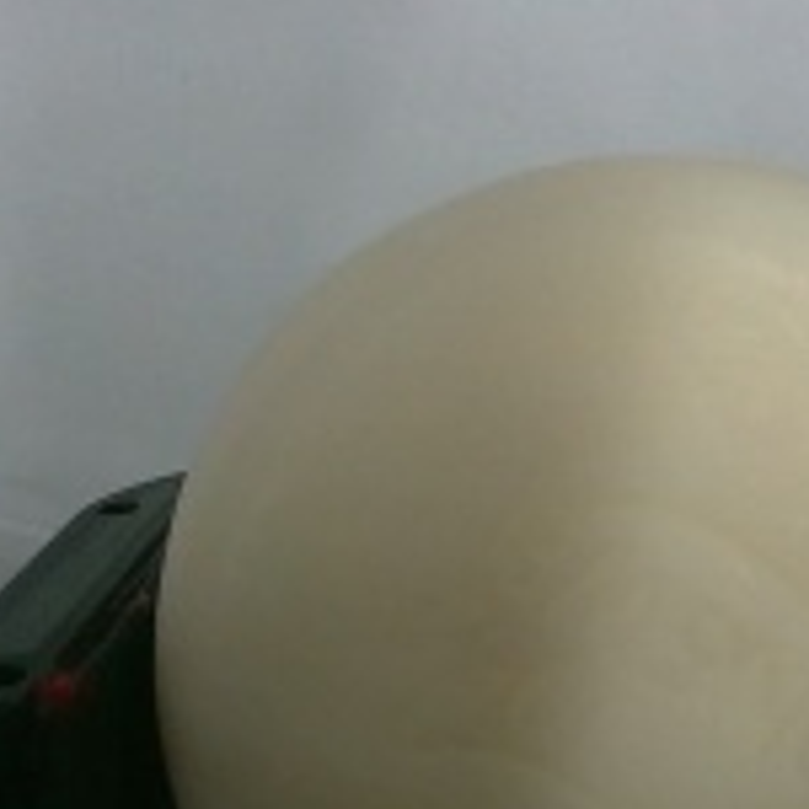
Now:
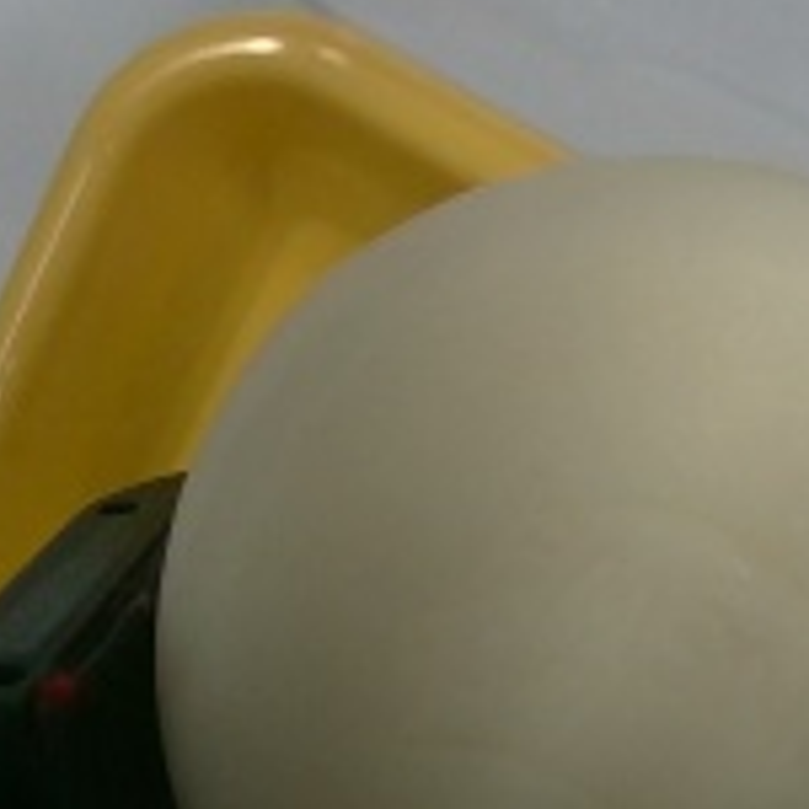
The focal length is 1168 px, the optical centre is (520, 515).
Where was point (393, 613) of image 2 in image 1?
moved
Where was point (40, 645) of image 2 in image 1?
on the gripper
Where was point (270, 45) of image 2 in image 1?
out of view
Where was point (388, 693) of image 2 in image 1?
moved
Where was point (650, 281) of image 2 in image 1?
moved
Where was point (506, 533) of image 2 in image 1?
moved
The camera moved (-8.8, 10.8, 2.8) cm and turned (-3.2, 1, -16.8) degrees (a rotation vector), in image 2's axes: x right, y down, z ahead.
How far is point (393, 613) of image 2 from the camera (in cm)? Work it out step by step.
In image 1: it moved, so can't triangulate
Depth by eye ≈ 6.9 cm
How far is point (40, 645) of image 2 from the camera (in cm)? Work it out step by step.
In image 1: it moves with the camera, so can't triangulate
Depth by eye ≈ 7.3 cm
